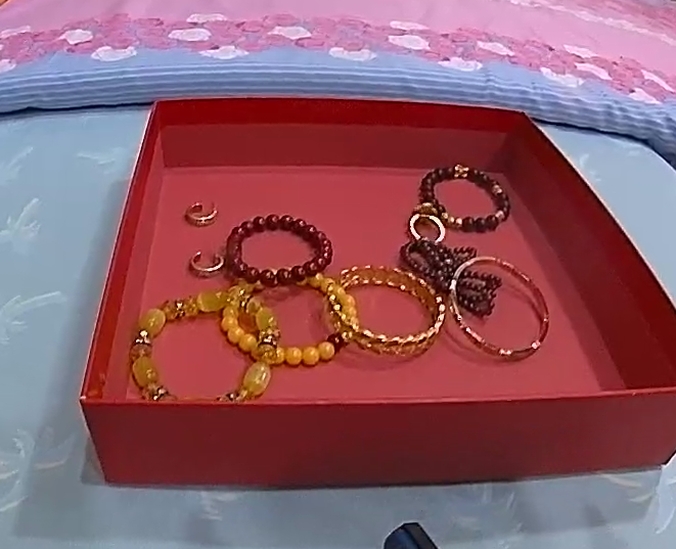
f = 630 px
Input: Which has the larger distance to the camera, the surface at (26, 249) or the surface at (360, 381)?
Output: The surface at (26, 249), I'd say.
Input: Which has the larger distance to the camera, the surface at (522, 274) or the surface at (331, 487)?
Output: The surface at (522, 274), I'd say.
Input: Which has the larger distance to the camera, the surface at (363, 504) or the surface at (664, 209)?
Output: The surface at (664, 209), I'd say.
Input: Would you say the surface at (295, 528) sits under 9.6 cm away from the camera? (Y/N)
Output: N
